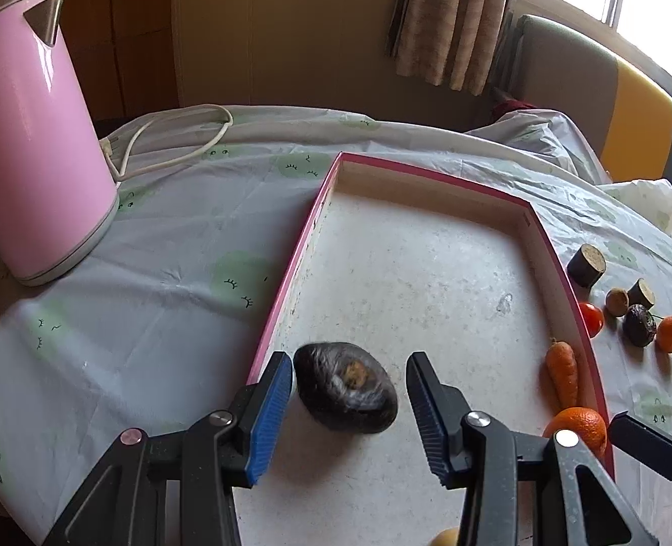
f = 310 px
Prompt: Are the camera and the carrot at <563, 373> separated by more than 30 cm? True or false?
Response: False.

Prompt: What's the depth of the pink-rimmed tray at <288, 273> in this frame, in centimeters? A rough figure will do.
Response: Close to 16 cm.

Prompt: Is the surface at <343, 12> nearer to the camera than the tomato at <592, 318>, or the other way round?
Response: The closer one is the tomato at <592, 318>.

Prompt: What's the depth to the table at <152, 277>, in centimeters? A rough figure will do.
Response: About 19 cm from the camera.

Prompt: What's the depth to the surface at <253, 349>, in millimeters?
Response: About 161 mm from the camera.

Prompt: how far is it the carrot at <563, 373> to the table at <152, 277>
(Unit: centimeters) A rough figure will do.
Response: I'd say 28 cm.

